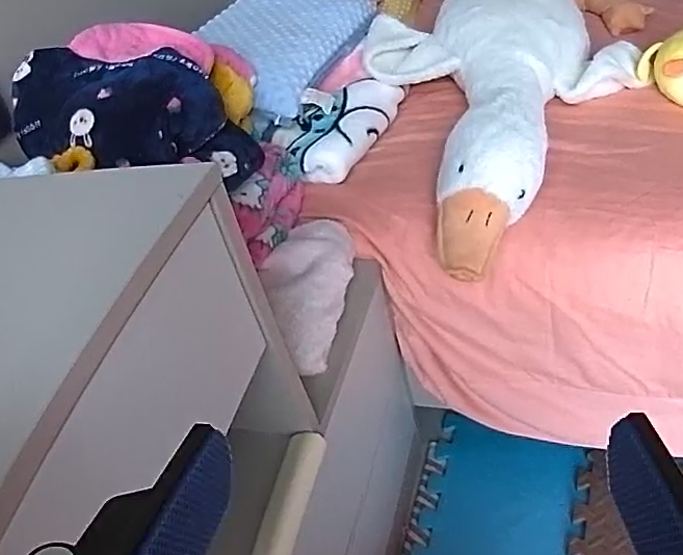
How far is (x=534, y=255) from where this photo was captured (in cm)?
76.4

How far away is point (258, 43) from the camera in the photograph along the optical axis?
3.152ft

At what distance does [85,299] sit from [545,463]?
34.17 inches

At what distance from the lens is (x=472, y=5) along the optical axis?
0.999 metres

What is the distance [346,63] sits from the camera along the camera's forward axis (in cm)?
101.5

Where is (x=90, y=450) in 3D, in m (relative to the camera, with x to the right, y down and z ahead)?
(-0.144, 0.097, 0.335)

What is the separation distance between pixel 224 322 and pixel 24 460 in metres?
0.214

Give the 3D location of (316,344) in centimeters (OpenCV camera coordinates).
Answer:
(-2.8, 7.5, 71.5)

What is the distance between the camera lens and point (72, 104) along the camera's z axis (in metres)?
0.701

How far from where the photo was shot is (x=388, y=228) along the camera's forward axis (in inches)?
32.55

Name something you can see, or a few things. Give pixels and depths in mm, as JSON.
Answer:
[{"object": "white goose plush", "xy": [502, 68], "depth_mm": 891}]

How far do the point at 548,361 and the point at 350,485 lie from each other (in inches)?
12.62

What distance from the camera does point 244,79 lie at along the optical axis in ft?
2.645

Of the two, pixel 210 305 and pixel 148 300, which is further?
pixel 210 305

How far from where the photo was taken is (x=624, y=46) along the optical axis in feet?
3.269

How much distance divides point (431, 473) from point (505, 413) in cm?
19.6

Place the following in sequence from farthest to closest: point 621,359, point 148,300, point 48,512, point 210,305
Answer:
1. point 621,359
2. point 210,305
3. point 148,300
4. point 48,512

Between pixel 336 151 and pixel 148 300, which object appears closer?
pixel 148 300
